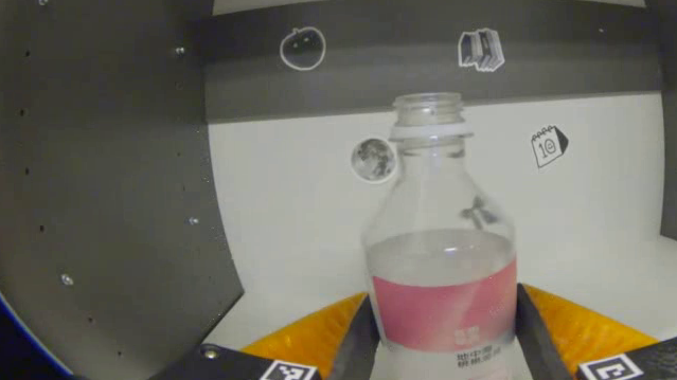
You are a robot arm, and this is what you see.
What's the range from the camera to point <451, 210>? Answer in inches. It's about 4.4 inches away.
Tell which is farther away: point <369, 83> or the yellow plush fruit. No yellow plush fruit in view, so I can't say.
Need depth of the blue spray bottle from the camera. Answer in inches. I don't see any blue spray bottle in this image.
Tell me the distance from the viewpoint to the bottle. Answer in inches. About 4.4 inches from the camera.
